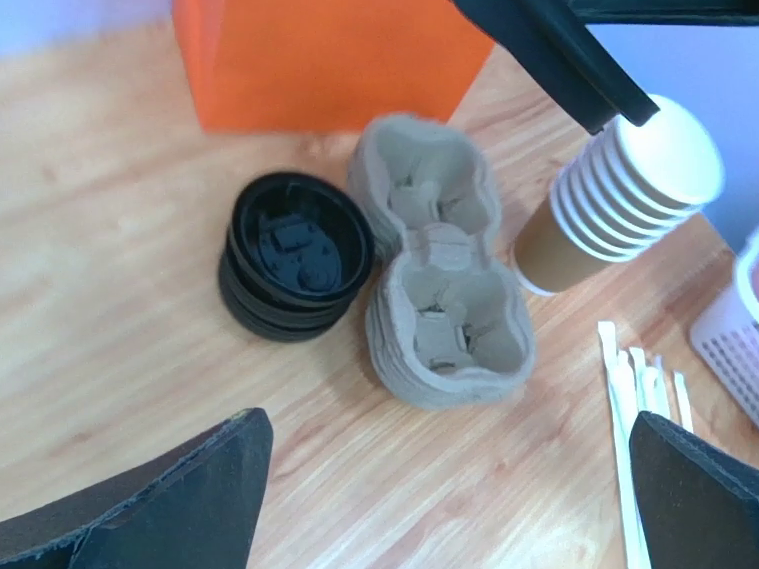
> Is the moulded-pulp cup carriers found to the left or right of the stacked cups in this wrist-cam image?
Left
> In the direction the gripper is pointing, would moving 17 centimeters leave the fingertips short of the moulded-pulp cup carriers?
Yes
